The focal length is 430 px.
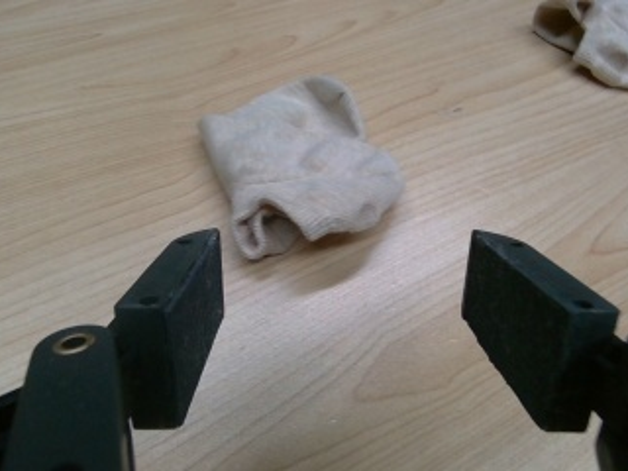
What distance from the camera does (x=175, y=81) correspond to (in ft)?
0.83

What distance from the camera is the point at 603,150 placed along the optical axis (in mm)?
236

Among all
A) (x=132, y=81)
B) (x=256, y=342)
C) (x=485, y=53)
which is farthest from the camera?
(x=485, y=53)

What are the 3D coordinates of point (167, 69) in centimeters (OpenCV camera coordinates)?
(-9.0, -10.3, 25.9)

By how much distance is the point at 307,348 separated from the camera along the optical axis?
0.16 meters

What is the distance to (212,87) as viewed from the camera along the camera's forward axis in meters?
0.25

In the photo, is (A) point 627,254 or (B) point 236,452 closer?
(B) point 236,452

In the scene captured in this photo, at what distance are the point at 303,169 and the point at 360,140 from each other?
41 mm

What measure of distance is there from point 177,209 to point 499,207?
0.497 ft

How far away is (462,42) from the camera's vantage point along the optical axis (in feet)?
0.98

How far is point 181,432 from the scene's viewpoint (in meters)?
0.14

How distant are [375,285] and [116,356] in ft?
0.41

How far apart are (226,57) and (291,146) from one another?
0.11 meters

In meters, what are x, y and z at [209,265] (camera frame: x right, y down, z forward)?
(-0.023, 0.007, 0.091)

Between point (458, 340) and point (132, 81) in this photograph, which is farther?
point (132, 81)

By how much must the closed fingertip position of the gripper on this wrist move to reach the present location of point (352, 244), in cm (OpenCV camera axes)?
(0.9, -0.3, 7.4)

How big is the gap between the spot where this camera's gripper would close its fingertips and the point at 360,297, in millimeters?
62

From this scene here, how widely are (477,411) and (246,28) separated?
0.895ft

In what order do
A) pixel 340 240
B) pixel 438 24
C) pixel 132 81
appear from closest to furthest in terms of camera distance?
pixel 340 240 < pixel 132 81 < pixel 438 24

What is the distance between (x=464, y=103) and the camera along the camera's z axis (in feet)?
0.83

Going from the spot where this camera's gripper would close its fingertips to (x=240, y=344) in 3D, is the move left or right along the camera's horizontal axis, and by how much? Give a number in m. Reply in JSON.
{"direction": "left", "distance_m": 0.035}

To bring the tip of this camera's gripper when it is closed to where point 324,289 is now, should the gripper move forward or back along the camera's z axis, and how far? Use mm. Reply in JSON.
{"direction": "forward", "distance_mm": 59}

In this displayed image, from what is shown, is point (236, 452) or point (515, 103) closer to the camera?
point (236, 452)

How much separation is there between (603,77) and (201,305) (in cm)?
30.1

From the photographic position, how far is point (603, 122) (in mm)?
250

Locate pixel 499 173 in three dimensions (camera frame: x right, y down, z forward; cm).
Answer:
(9.4, -3.2, 21.9)

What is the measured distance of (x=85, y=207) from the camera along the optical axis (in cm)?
19.1
